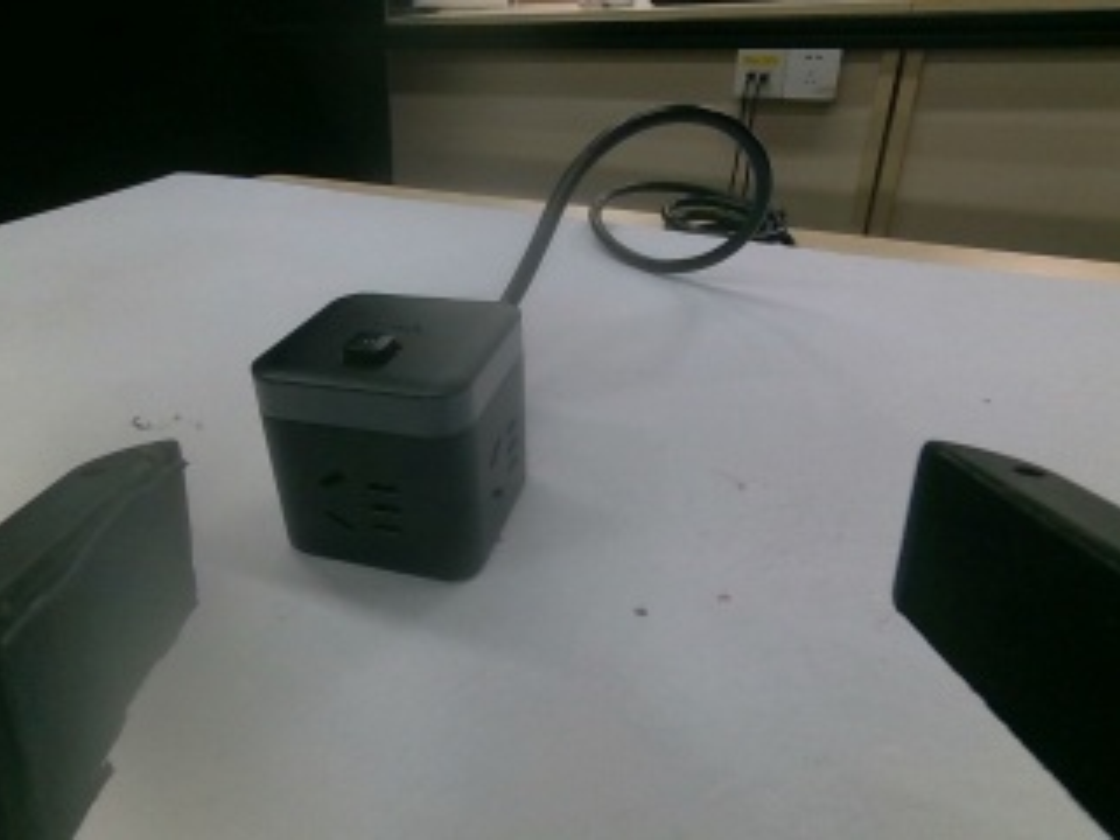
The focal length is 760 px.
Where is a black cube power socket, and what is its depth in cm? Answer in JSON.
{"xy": [393, 379], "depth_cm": 18.1}
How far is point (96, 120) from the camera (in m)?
0.888
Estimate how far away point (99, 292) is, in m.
0.414
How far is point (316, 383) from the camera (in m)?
0.184
